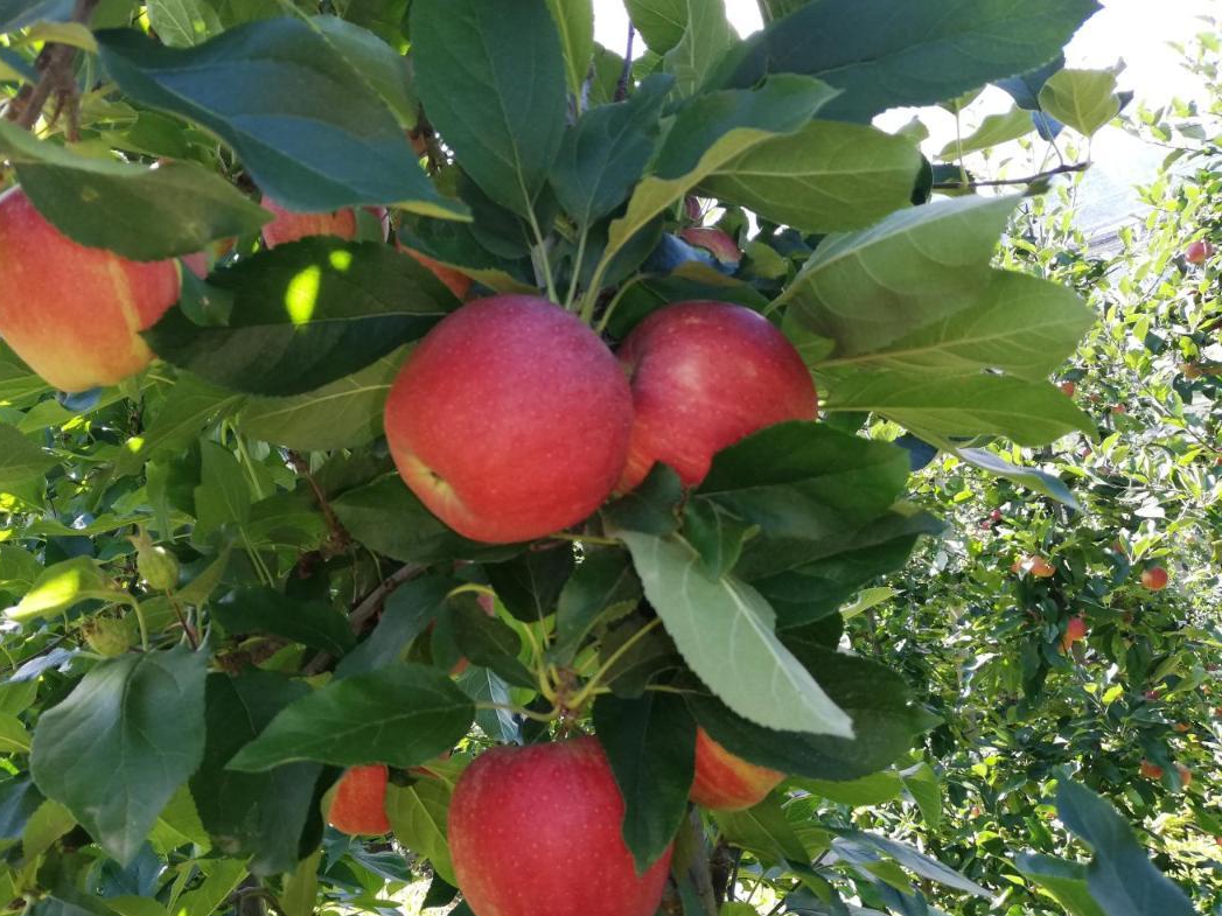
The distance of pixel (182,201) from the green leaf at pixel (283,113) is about 3.6 centimetres.
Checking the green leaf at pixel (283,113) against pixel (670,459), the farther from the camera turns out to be pixel (670,459).
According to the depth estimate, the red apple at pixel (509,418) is 47.7 centimetres from the camera.
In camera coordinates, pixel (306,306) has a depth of 48.4 centimetres.
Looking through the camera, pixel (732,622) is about 43.3 centimetres away.
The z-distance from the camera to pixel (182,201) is 42.6 centimetres.
